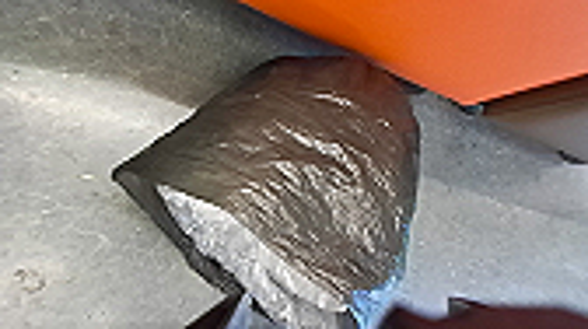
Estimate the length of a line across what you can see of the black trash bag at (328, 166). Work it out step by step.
True size ≈ 32.5 cm
Edge pixels: (209, 276), (405, 97)
Size in the image = sqrt((405 - 209)^2 + (276 - 97)^2) = 265 px
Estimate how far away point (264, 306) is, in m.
0.370
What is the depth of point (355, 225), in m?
0.275
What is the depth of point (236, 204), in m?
0.234
